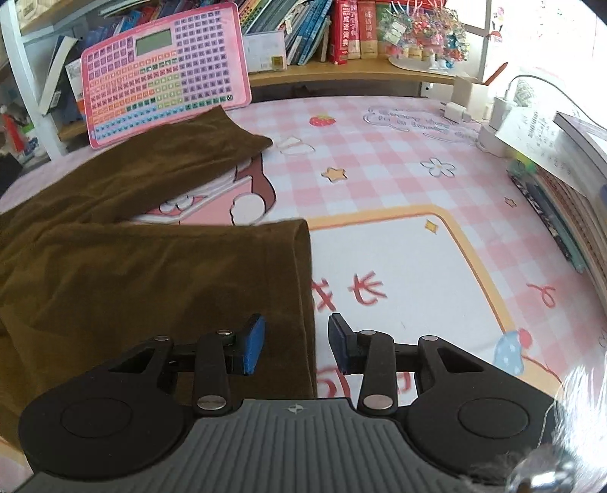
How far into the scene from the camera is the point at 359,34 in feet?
1.502

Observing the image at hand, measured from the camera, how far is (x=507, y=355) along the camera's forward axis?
0.482 ft

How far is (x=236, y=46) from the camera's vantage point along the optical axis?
0.383m

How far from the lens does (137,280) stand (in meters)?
0.185

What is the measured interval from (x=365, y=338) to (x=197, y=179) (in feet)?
0.842

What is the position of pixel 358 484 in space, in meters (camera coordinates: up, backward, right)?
(-0.038, -0.034, 0.011)

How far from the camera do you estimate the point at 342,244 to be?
0.728 ft

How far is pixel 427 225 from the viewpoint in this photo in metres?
0.229

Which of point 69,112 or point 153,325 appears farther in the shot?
point 69,112

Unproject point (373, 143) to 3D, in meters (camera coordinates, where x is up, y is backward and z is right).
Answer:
(0.135, -0.323, 0.098)

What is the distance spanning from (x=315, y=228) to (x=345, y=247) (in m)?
0.032

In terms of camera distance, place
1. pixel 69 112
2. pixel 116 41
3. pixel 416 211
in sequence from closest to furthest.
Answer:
pixel 416 211 → pixel 116 41 → pixel 69 112

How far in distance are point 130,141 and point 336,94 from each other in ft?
1.228

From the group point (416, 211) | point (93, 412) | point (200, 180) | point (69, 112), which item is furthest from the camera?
point (69, 112)

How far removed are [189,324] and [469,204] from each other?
0.274 meters

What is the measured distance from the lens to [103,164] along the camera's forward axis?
330 millimetres

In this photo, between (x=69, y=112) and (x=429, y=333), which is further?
(x=69, y=112)

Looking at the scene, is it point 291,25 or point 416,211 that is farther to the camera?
point 291,25

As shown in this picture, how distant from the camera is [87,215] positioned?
261mm

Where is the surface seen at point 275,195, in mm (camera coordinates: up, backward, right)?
(54, -267, -17)

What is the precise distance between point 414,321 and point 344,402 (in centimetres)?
13.7

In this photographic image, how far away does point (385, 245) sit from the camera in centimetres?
21.8

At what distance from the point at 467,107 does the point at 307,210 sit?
35.7cm
